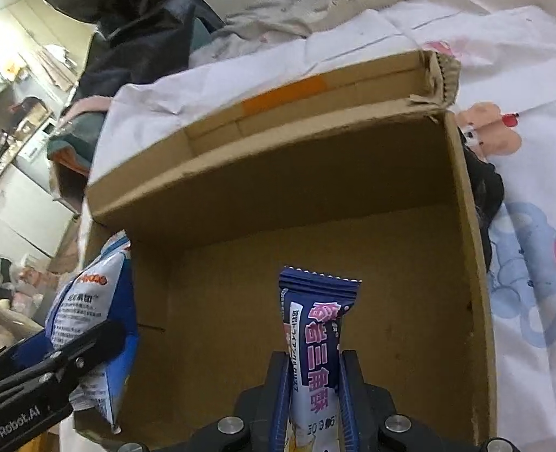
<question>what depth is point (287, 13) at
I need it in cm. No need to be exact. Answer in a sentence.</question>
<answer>The distance from the camera to point (287, 13) comes out to 92 centimetres.</answer>
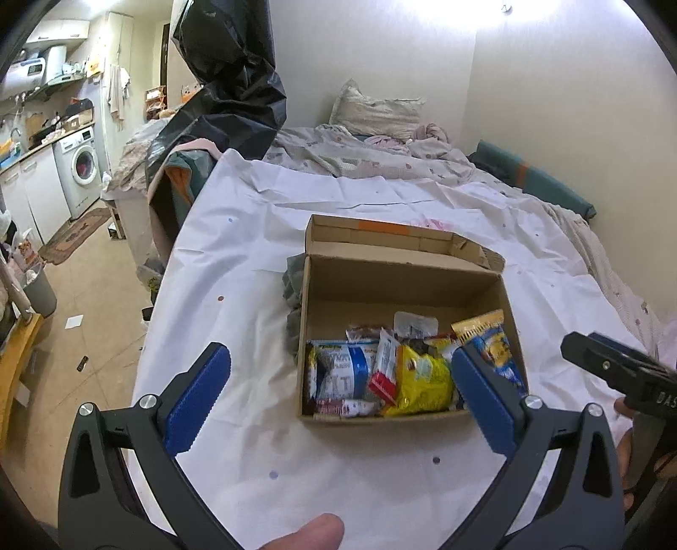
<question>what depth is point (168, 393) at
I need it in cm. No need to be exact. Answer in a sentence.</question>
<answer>The distance from the camera to point (168, 393) comes out to 7 centimetres.</answer>
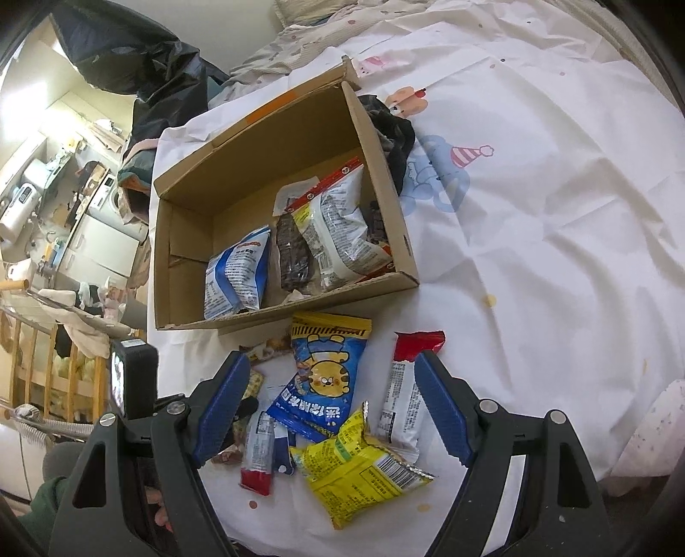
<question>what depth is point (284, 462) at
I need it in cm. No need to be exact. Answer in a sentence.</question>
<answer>The distance from the camera to point (284, 462) comes out to 20 centimetres.</answer>
